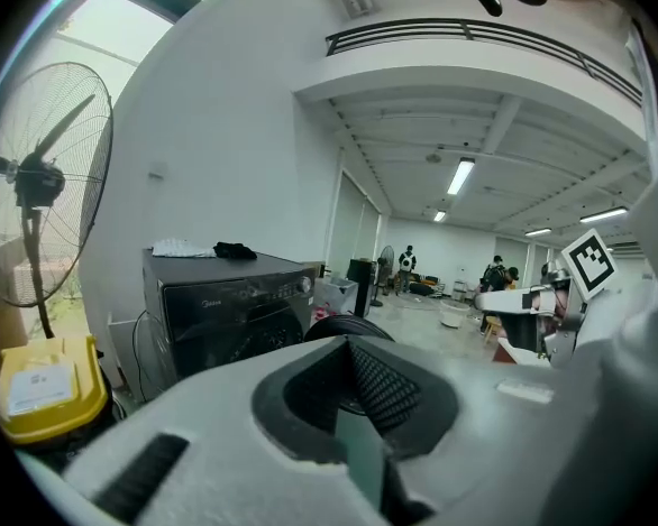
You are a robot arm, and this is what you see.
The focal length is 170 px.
* **sensor-to-point at (194, 328) distance:** 13.1 inches
* **machine pixel:** (231, 306)
